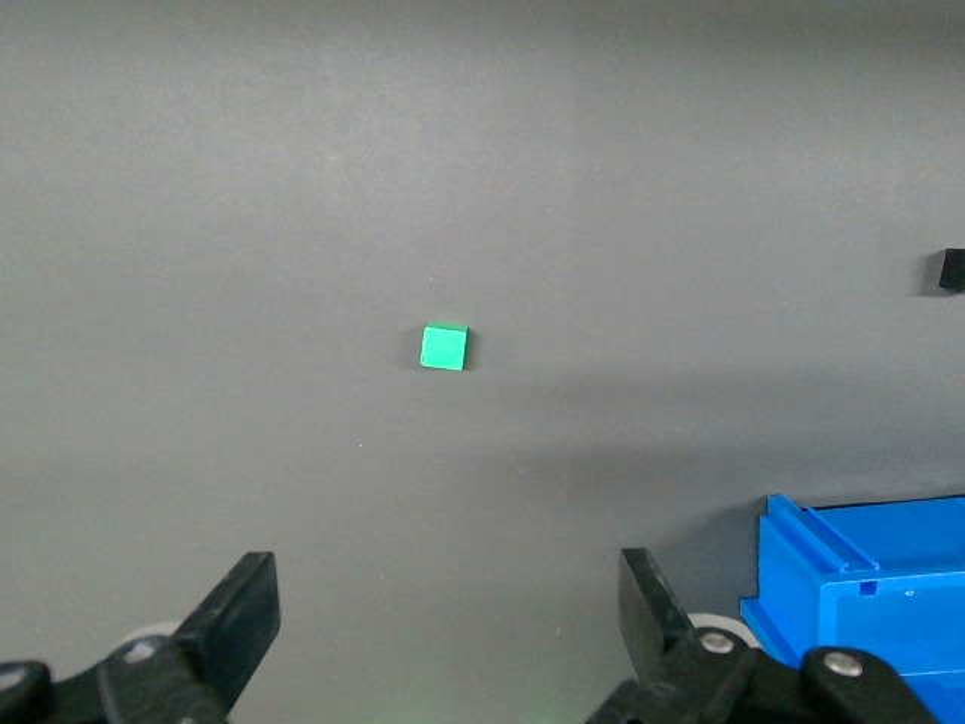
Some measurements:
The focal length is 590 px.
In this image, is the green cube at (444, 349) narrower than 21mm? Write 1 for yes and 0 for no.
0

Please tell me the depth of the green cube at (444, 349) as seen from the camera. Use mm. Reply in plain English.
I'd estimate 521mm.

